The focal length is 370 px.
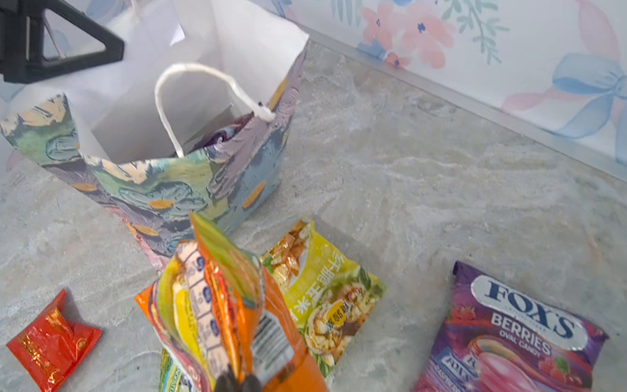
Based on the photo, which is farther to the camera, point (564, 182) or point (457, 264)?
point (564, 182)

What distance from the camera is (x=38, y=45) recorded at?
0.230 meters

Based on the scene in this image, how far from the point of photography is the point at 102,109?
296mm

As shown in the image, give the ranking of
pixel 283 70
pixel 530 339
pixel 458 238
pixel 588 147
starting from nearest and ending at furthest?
pixel 283 70 → pixel 530 339 → pixel 458 238 → pixel 588 147

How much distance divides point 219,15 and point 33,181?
0.434 meters

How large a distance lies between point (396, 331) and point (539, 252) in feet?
0.599

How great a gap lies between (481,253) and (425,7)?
0.317 metres

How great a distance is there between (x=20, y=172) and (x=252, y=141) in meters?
0.498

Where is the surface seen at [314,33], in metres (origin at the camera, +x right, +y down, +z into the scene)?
(-0.006, -0.277, 0.669)

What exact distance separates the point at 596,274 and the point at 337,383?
0.295 m

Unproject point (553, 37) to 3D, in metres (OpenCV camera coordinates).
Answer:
(0.270, -0.174, 0.489)

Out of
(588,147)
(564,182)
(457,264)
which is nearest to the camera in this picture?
(457,264)

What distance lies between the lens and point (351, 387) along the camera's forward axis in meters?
0.394

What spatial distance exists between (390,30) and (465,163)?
0.228 meters

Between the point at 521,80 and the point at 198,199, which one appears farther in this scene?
the point at 521,80

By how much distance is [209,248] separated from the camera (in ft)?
0.350

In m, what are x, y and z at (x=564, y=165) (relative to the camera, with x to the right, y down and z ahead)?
(0.298, -0.037, 0.524)

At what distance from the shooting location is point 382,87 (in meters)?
0.591

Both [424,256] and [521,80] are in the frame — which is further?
[521,80]

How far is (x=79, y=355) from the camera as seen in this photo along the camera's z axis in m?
0.384

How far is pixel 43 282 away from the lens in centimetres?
43.3

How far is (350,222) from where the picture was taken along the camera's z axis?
1.583 feet

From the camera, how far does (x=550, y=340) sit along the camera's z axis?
401 millimetres
